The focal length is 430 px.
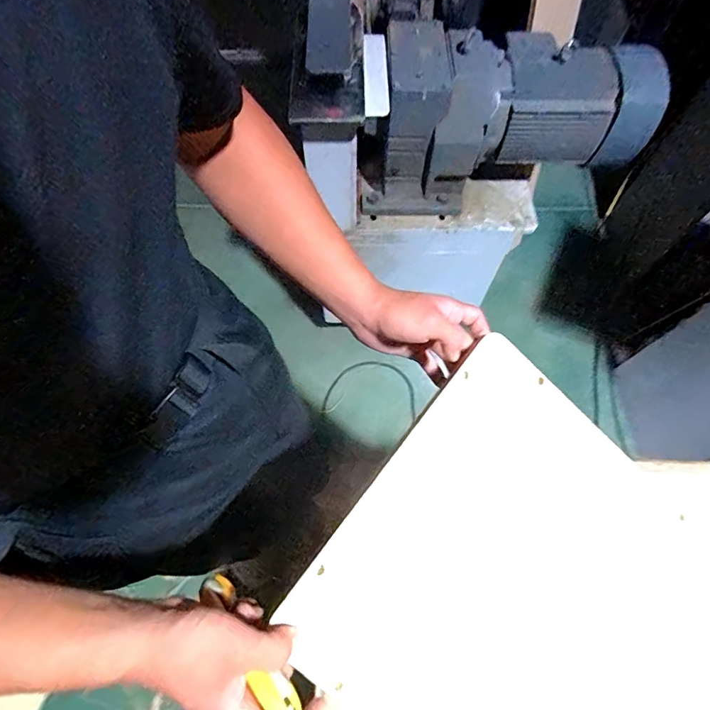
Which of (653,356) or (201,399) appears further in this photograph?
(653,356)

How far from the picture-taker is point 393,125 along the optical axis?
93.7cm

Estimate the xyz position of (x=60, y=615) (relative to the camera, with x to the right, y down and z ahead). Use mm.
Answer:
(-207, 183, 309)

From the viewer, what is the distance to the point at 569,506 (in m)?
0.476

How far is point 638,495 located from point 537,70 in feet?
2.967

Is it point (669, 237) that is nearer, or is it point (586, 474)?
point (586, 474)

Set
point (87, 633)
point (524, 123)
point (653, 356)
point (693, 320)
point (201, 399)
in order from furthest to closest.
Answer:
point (653, 356) → point (693, 320) → point (524, 123) → point (201, 399) → point (87, 633)

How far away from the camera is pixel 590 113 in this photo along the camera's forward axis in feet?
3.012

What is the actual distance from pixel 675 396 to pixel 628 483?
3.708 feet

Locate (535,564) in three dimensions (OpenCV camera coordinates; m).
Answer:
(0.201, 0.233, 0.482)

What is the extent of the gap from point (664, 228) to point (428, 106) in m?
1.342

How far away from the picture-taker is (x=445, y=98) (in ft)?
2.885

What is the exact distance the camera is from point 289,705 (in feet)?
1.041

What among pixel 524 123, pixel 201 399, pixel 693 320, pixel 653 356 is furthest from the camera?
pixel 653 356

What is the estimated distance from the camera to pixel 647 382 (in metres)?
1.434

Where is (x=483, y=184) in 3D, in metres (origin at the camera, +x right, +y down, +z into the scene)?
(0.332, -0.441, 1.110)

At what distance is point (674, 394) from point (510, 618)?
1224mm

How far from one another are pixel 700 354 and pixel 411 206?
97.9cm

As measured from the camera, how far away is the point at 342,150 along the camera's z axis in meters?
0.857

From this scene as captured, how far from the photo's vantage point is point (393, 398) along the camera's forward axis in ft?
5.148

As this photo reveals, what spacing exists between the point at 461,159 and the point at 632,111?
36.5cm

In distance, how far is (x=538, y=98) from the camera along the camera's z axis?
89.9 cm

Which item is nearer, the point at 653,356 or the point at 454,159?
the point at 454,159
